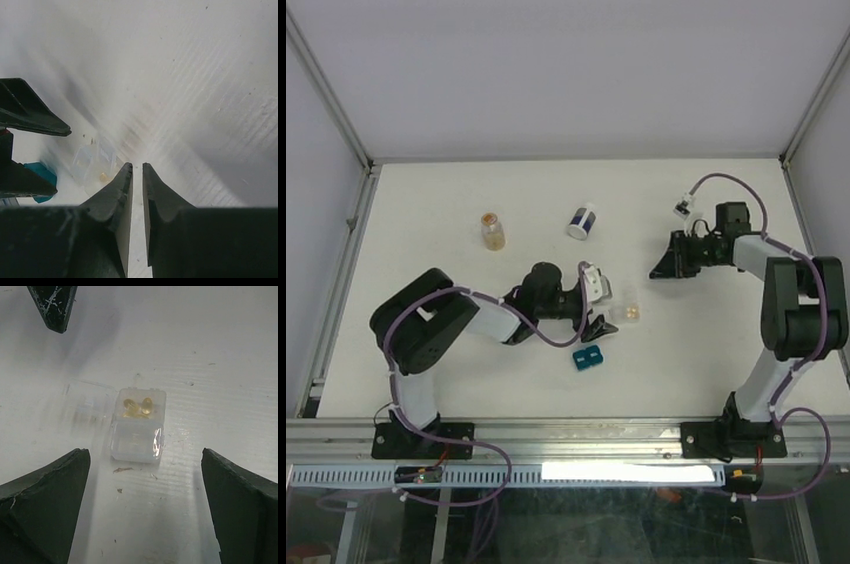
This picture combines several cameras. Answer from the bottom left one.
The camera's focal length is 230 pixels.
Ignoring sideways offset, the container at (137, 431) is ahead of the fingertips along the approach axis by 4 centimetres.
